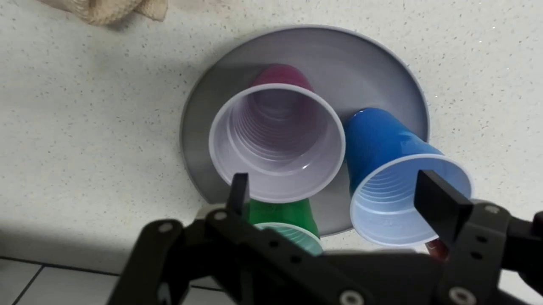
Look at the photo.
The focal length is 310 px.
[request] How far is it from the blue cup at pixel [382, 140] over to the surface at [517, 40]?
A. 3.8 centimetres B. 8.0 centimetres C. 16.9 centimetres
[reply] C
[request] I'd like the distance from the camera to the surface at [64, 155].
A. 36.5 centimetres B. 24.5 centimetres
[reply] A
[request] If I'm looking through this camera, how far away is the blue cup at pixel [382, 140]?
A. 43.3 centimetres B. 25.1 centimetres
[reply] B
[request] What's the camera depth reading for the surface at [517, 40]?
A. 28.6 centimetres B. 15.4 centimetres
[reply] A
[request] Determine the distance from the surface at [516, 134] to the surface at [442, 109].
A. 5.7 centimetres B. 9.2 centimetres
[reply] B
